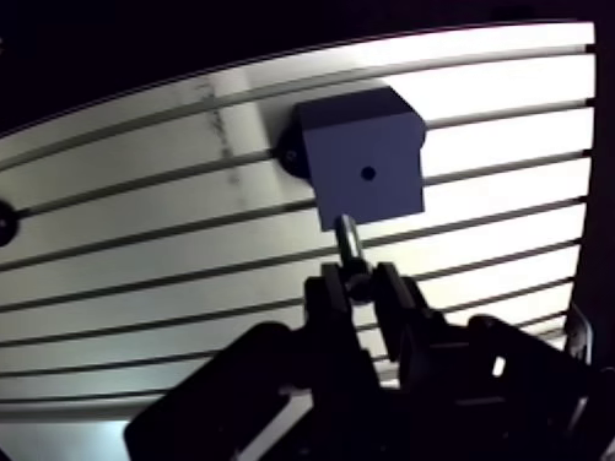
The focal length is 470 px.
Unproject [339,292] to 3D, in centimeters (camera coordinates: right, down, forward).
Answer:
(1.0, 2.0, 15.3)

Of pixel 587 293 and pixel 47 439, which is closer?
pixel 47 439

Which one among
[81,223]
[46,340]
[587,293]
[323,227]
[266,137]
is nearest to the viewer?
[323,227]

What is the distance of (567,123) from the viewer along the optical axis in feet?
1.22

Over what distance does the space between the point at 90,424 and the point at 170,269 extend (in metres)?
0.27

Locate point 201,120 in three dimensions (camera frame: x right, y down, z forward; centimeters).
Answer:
(-8.0, -8.5, 34.9)

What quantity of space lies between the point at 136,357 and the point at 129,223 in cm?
16.7

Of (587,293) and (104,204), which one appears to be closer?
(104,204)

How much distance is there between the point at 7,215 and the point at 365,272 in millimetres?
352

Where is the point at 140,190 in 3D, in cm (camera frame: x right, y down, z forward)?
(-13.8, -3.4, 37.4)

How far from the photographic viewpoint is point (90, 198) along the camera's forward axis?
1.237 ft

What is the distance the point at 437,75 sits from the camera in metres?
0.34

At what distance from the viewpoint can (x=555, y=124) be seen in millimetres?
370

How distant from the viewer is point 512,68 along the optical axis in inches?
13.50

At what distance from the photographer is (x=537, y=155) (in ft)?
1.26

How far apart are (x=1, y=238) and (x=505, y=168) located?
464 mm

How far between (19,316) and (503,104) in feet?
1.71

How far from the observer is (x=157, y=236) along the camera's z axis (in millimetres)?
401

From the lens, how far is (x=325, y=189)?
1.014 feet

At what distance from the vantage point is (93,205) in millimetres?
377

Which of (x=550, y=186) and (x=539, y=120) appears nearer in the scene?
(x=539, y=120)

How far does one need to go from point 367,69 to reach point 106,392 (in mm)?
451

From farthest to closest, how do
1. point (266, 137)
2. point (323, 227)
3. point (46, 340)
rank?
point (46, 340) > point (266, 137) > point (323, 227)
